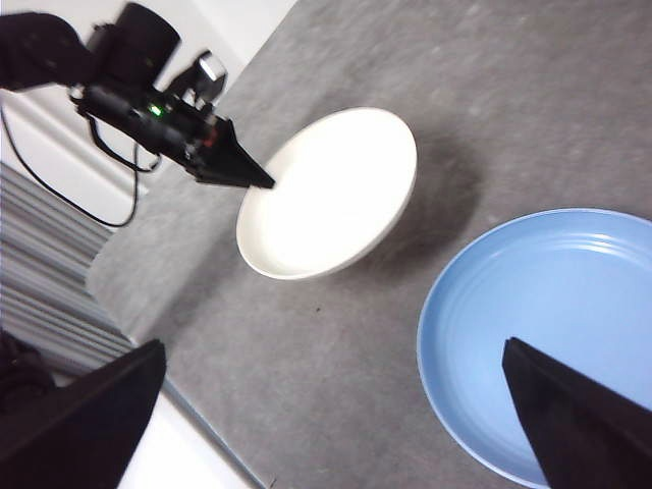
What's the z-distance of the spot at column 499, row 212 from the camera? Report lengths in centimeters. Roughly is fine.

40 cm

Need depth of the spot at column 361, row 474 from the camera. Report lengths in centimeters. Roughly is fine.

35 cm

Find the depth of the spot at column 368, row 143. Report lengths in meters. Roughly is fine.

0.44 m

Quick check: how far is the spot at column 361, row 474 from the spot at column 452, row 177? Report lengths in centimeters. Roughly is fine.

28 cm

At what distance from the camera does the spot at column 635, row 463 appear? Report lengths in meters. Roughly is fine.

0.08 m

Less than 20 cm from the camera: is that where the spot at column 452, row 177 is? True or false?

false

